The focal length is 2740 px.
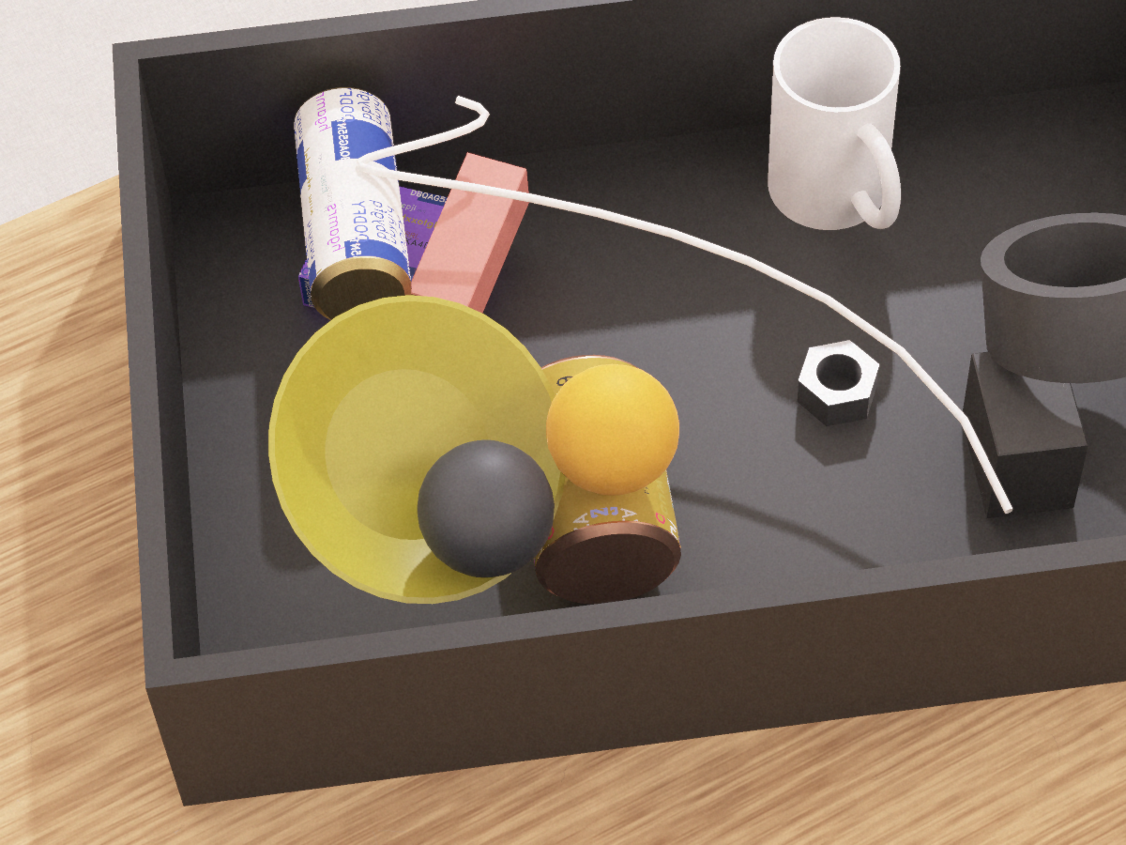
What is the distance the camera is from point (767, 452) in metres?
1.46

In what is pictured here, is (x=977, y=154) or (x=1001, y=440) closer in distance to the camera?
(x=1001, y=440)

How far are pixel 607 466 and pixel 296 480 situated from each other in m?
0.15

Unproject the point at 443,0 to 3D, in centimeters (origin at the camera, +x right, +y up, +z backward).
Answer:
(-11.9, 42.0, -273.0)

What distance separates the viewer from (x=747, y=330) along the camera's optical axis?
1503mm

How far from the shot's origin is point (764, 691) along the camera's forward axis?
1335 mm

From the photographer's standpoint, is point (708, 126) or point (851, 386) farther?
point (708, 126)

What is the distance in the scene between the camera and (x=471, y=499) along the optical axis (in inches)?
51.12

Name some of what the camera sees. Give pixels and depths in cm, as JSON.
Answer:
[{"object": "block", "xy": [472, 236], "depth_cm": 146.4}, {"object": "nut", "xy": [841, 365], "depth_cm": 147.6}]

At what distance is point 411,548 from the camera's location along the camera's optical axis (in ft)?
4.44

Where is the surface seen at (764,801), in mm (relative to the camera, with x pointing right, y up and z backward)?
(99, -186, -1345)

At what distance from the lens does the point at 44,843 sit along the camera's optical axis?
1.34m

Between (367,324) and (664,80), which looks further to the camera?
(664,80)

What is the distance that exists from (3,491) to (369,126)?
0.908 ft

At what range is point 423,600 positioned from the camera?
1332 millimetres

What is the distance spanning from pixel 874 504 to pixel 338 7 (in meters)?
1.42

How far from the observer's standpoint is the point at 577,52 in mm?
1514

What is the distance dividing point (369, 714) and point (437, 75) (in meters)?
0.39
